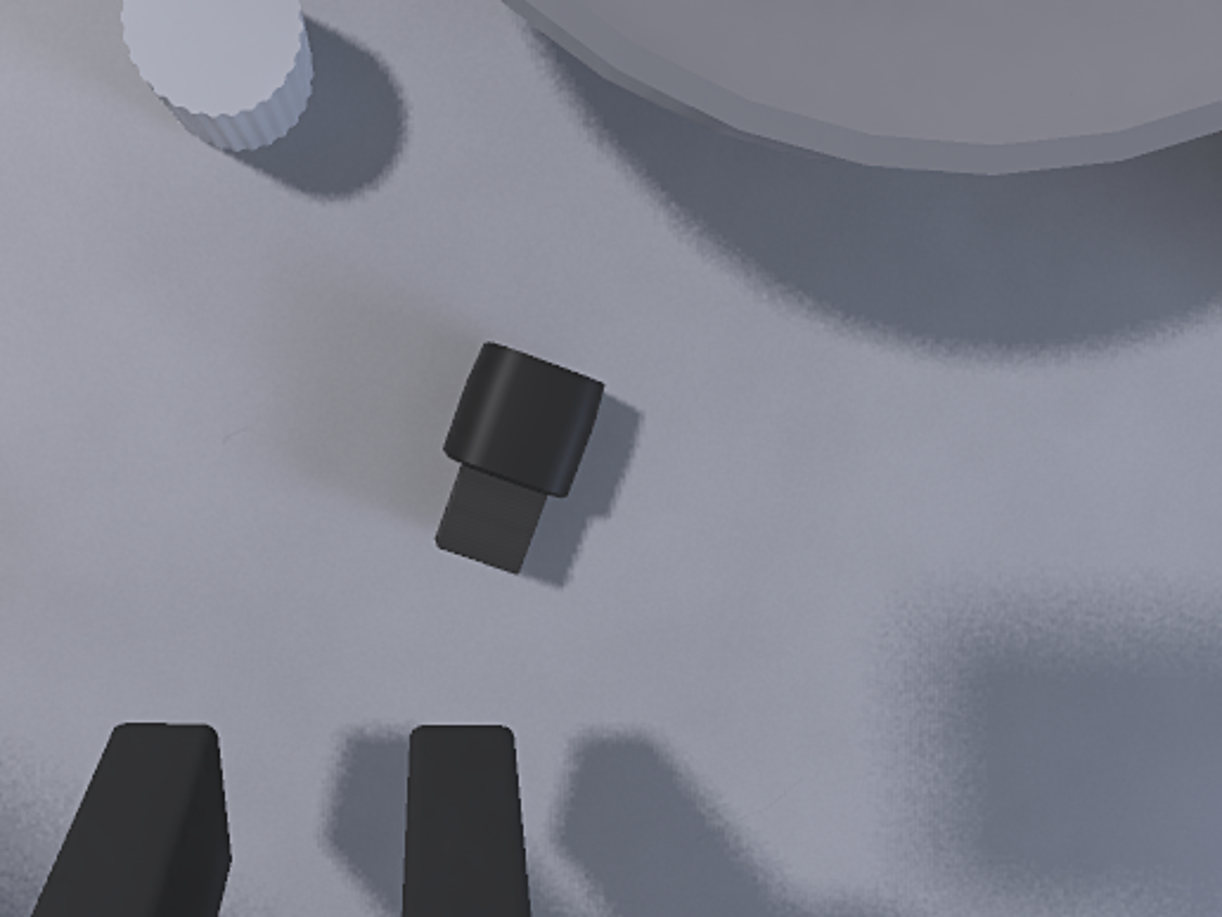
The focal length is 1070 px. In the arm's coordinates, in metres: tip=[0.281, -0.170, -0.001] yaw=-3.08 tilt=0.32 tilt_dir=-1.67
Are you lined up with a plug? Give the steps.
Plug: pixel (512, 451)
Spot straight below the gripper: (332, 698)
Offset right in the picture ≈ 0.027 m
Offset up in the picture ≈ 0.042 m
Picture right, in the arm's axes = (cos(yaw), sin(yaw)) = (cos(-3.08), sin(-3.08)) = (-0.998, -0.062)
Picture up, in the arm's axes = (-sin(yaw), cos(yaw)) = (0.062, -0.998)
Move = offset right * picture right + offset up * picture up = 0.027 * (-0.998, -0.062) + 0.042 * (0.062, -0.998) = (-0.024, -0.044) m
New position = tip + move = (0.281, -0.170) + (-0.024, -0.044) = (0.257, -0.214) m
Distance to move = sqrt((-0.024)^2 + (-0.044)^2) = 0.050 m
Lined up (within 0.02 m)? 0.050 >= 0.02, so no
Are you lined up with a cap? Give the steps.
Cap: pixel (223, 65)
Spot straight below the gripper: (332, 698)
Offset right in the picture ≈ -0.012 m
Offset up in the picture ≈ 0.092 m
Picture right, in the arm's axes = (cos(yaw), sin(yaw)) = (cos(-3.08), sin(-3.08)) = (-0.998, -0.062)
Picture up, in the arm's axes = (-sin(yaw), cos(yaw)) = (0.062, -0.998)
Move = offset right * picture right + offset up * picture up = -0.012 * (-0.998, -0.062) + 0.092 * (0.062, -0.998) = (0.018, -0.091) m
New position = tip + move = (0.281, -0.170) + (0.018, -0.091) = (0.299, -0.261) m
Distance to move = sqrt(0.018^2 + (-0.091)^2) = 0.093 m
Lined up (within 0.02 m)? 0.093 >= 0.02, so no
